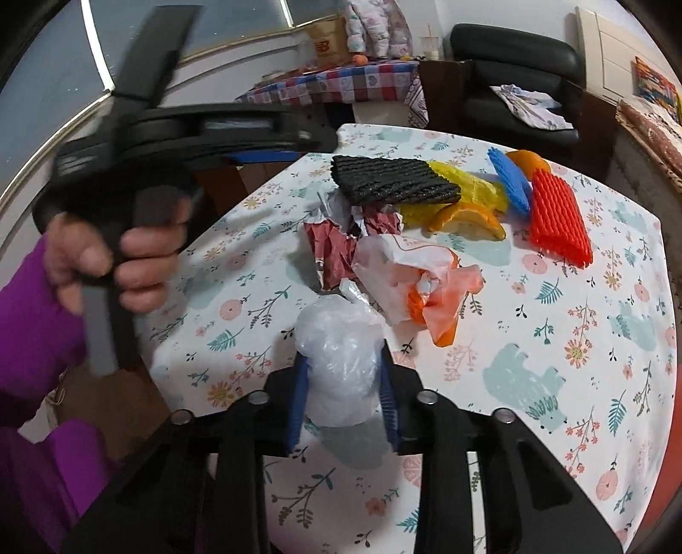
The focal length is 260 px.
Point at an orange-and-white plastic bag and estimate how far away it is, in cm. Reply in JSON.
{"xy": [417, 281], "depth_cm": 14.4}
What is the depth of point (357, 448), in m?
0.119
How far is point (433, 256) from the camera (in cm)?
14.4
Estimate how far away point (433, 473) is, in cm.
4.7
